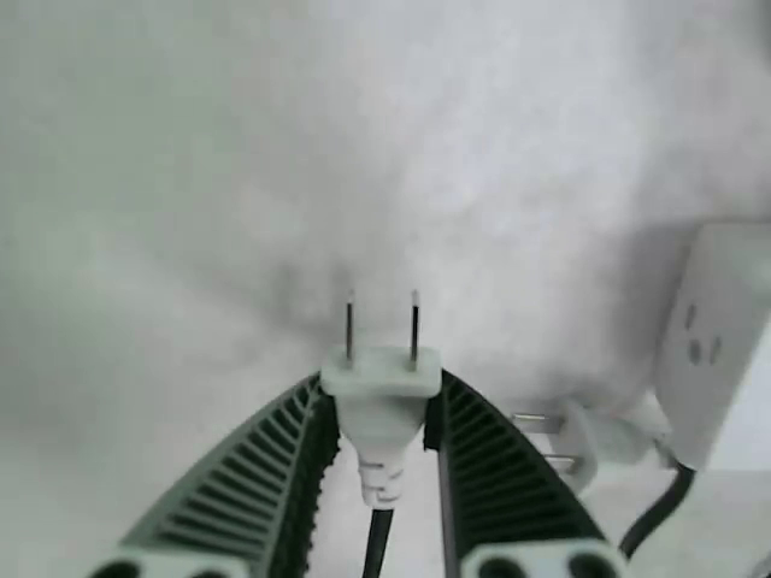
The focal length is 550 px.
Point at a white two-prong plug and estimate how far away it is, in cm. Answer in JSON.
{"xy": [381, 388], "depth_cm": 11.6}
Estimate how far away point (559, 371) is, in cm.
13.7
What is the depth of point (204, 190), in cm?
10.4
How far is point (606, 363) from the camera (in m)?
0.14
